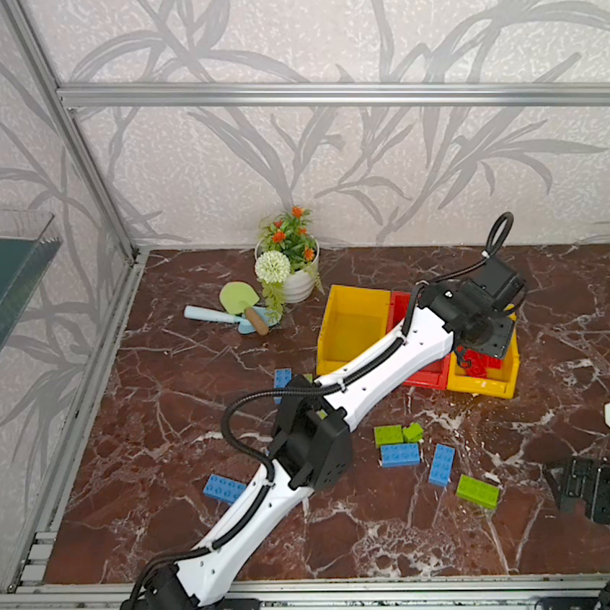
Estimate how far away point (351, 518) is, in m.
0.86
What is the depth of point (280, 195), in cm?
116.2
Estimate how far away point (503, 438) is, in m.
0.94
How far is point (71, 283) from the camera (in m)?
1.05
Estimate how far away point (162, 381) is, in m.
1.02
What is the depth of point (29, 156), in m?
0.92
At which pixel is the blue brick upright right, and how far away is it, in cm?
(442, 461), 89.7 cm
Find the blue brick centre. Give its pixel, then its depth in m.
(395, 455), 0.905 m
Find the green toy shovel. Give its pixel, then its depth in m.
(237, 298), 1.139 m
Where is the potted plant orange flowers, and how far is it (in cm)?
(287, 260), 101.0 cm
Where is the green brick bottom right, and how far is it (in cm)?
(481, 494), 85.9 cm
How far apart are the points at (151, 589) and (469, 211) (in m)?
0.92
